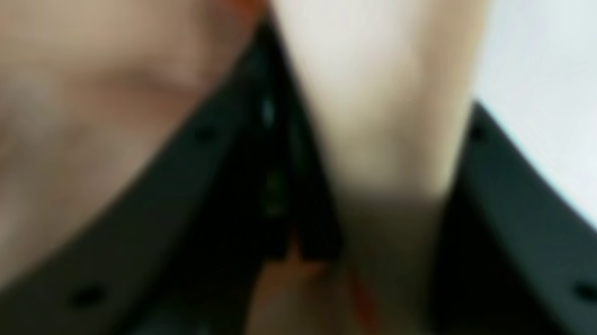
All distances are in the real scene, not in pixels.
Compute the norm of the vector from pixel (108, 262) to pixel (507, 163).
About 4.9 cm.
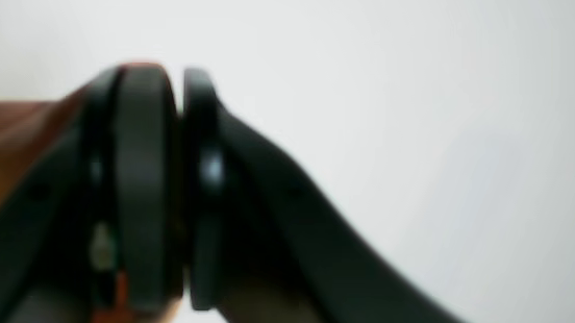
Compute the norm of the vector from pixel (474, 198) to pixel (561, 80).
About 12.7 cm.
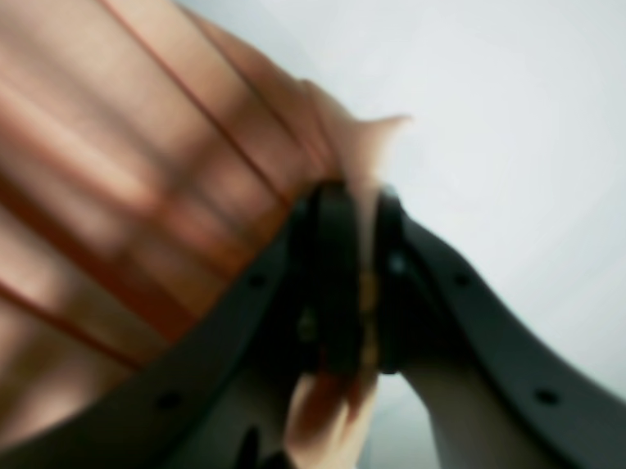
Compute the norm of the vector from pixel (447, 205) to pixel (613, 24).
About 22.9 cm.
